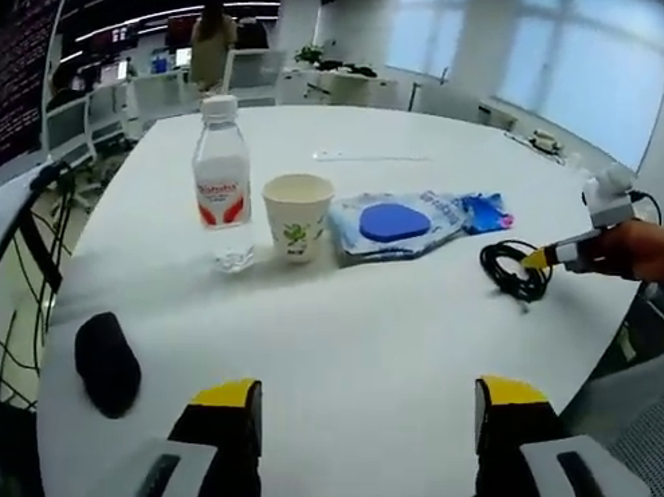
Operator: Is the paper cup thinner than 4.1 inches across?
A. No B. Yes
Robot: B
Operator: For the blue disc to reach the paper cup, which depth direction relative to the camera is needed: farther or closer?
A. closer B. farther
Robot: A
